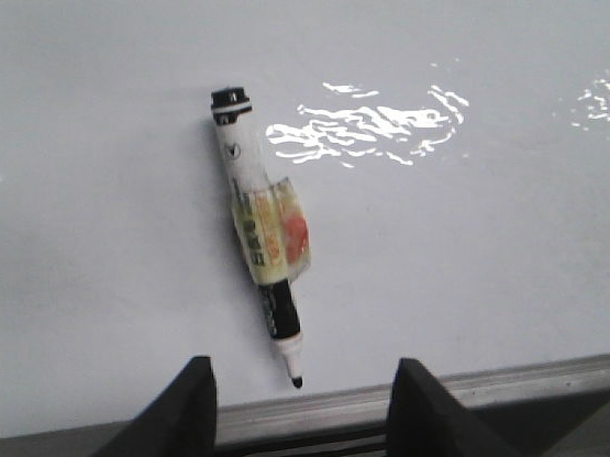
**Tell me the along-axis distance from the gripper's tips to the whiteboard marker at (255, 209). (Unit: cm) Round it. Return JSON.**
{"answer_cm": 10}

